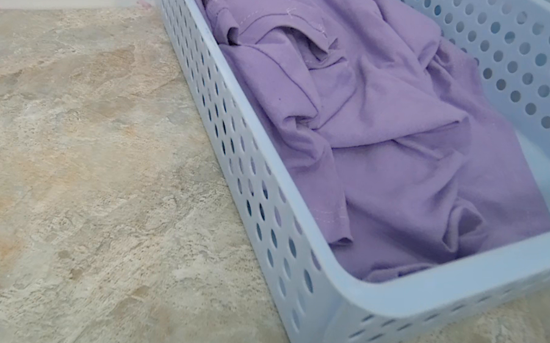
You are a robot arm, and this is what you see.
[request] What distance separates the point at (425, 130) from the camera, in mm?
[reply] 277mm
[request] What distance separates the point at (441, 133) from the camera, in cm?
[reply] 28.0cm
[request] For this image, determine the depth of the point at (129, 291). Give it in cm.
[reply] 20.1cm
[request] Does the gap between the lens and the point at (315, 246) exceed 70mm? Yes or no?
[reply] yes
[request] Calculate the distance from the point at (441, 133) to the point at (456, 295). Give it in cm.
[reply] 16.9cm
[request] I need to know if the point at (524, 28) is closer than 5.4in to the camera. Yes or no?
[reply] no
